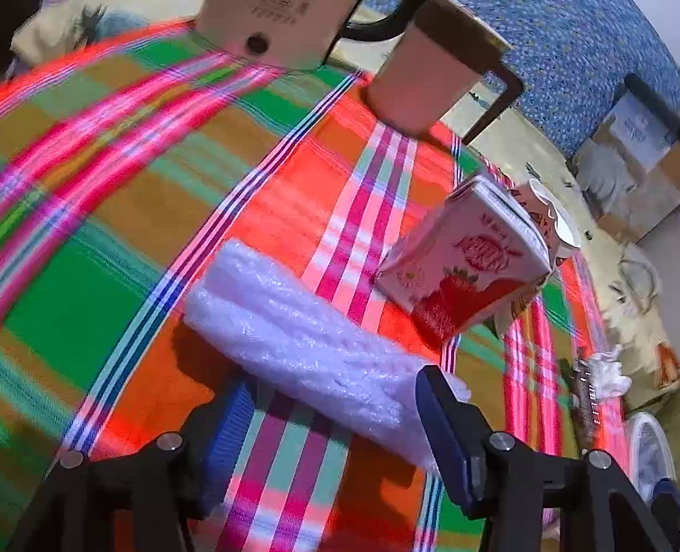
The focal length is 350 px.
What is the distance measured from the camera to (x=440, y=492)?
0.448 feet

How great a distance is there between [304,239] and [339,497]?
0.12 meters

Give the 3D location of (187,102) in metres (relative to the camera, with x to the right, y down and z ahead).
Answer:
(-0.102, -0.117, 0.199)

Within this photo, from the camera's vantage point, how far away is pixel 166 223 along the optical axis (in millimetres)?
147

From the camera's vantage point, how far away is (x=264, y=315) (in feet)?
0.39

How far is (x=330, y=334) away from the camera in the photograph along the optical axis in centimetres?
12.3

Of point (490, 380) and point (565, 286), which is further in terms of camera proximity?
point (565, 286)

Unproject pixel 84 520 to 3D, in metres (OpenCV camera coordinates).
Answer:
(-0.051, 0.049, 0.043)

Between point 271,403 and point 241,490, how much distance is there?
0.120 feet

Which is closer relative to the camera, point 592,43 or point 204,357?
point 204,357

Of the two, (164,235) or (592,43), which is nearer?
(164,235)

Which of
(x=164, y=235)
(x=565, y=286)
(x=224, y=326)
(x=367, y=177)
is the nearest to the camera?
(x=224, y=326)

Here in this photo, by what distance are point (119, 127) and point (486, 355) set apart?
0.26 m

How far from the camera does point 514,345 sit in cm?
22.1

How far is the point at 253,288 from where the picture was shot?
11.8cm

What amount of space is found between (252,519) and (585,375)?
23.7cm

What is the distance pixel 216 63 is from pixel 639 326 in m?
1.07

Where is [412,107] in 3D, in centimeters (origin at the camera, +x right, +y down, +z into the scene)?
(6.3, -14.7, 27.9)

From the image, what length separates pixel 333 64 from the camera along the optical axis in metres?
0.35

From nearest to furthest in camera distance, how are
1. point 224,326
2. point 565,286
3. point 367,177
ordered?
point 224,326 → point 367,177 → point 565,286

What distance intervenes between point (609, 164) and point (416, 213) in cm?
129.8

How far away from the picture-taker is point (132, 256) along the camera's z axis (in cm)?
13.0

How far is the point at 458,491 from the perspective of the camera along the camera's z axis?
7.0 centimetres
